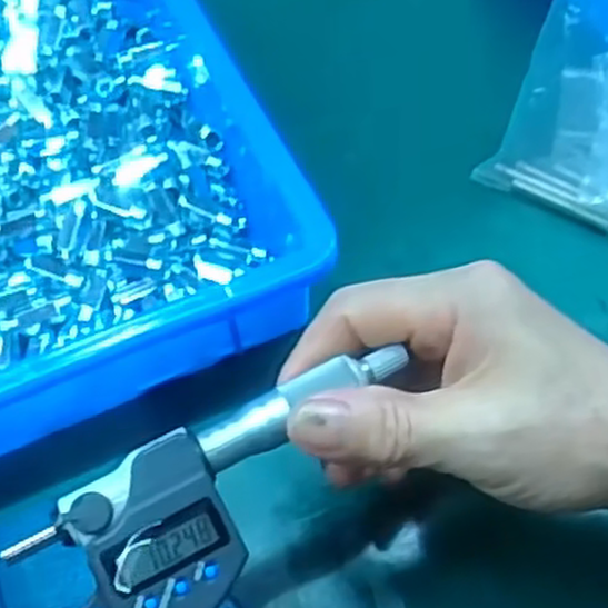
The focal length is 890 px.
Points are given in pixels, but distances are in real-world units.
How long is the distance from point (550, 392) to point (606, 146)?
0.613 feet

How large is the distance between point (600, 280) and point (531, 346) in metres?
0.157

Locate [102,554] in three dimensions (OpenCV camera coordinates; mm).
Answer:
(-58, 73, 258)

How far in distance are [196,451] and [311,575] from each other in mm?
104

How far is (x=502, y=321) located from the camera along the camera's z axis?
27.2cm

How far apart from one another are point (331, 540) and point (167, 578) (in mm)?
109

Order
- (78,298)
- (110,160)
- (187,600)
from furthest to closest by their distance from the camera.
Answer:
(110,160)
(78,298)
(187,600)

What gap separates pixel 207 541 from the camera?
262 mm

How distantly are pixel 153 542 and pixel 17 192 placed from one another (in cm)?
20.7

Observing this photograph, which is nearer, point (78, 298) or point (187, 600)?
point (187, 600)

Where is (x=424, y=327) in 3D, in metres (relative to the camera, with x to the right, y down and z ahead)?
(0.039, 0.008, 0.284)

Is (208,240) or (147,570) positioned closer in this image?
(147,570)

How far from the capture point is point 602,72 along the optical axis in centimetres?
40.3

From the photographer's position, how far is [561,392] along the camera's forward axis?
0.873 ft

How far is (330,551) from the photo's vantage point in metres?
0.351

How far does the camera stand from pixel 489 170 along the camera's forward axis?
1.448ft

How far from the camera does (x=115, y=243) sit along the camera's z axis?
15.88 inches

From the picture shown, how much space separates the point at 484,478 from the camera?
26.6 centimetres

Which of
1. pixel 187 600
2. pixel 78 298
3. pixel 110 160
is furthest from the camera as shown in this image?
pixel 110 160

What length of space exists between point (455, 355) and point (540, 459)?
4.3 cm

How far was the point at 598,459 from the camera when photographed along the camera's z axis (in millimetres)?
263

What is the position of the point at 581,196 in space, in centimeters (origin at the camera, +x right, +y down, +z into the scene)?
(13.2, -5.1, 41.9)

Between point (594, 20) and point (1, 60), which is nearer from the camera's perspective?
point (594, 20)
